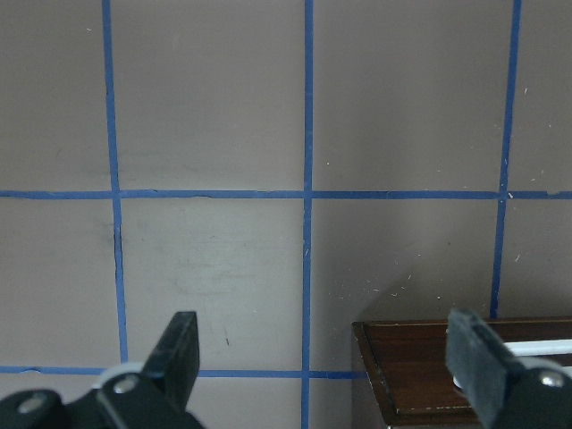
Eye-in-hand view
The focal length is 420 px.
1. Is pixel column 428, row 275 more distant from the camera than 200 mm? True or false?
True
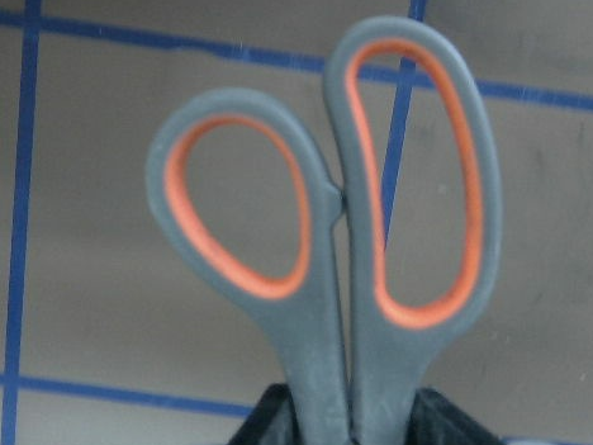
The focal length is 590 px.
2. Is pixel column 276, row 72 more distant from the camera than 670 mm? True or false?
False
